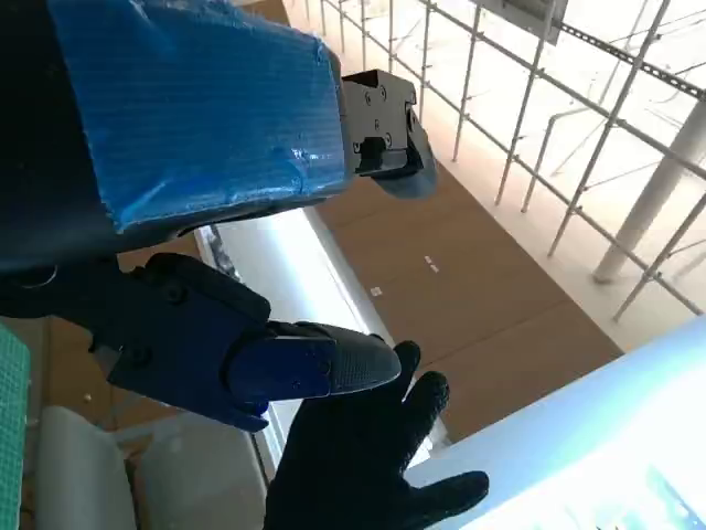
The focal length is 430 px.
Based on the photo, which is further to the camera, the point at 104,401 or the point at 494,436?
the point at 104,401

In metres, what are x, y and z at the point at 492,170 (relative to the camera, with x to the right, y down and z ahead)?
(1.006, -0.693, 3.083)

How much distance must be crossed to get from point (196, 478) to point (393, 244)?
5.044 feet

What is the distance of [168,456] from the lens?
1.493 m

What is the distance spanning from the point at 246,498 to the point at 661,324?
7.131 feet

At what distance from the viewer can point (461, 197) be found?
2.675 meters

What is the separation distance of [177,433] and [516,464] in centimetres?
115.1

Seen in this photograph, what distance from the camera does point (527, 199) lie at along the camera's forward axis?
2823 millimetres

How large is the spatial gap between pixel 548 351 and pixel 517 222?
105.9cm

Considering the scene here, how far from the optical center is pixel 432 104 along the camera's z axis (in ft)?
11.554

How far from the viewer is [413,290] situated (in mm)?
2282

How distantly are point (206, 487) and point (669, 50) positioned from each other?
2905 millimetres

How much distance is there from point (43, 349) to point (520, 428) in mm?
2007

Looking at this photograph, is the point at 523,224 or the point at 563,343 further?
the point at 523,224

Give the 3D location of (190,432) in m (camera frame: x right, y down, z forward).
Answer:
(-0.577, 0.588, 1.539)

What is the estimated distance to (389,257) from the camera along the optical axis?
2428mm

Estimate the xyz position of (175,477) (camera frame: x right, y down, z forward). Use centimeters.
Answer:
(-59.6, 71.1, 145.4)

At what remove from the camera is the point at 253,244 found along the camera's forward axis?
2.773 metres

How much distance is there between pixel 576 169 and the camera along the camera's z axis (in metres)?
2.710

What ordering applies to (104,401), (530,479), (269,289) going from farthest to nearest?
(269,289) > (104,401) > (530,479)

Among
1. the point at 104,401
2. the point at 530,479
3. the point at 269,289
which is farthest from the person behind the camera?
the point at 269,289

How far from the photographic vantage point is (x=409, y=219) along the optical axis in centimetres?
258.7

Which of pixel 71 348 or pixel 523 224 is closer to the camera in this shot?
pixel 71 348
